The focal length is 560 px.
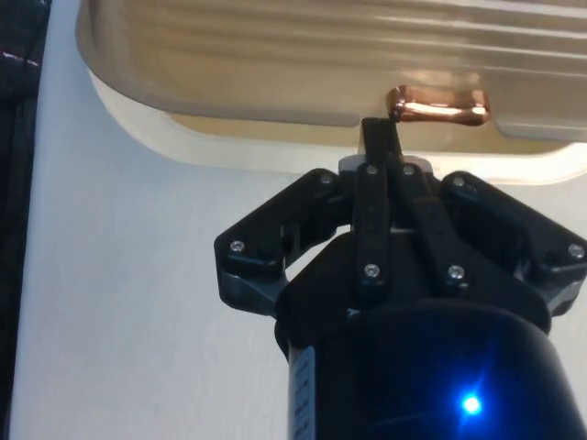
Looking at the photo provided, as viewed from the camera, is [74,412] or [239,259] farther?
[74,412]

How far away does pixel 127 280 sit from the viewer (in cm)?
53.5

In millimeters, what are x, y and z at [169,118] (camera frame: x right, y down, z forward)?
(-75, -67, 334)

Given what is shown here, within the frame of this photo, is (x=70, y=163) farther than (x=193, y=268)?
No

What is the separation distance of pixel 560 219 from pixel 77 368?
49.4 centimetres

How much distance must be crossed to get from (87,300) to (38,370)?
0.315 ft

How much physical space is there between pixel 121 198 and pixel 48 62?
12.7 cm

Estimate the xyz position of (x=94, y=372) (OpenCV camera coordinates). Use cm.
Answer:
(-20.3, 14.4, 56.8)

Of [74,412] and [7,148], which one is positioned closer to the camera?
[74,412]

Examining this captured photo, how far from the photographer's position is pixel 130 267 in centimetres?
53.0

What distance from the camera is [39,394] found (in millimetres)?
574

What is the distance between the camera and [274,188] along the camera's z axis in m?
0.510

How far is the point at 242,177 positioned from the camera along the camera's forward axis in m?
0.505

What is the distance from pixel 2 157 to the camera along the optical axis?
1.141 m

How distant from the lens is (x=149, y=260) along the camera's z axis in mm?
529

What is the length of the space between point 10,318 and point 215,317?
14.43 inches

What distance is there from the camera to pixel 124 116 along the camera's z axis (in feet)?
1.087

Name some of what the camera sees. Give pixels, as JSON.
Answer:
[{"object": "small copper handle", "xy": [439, 103]}]
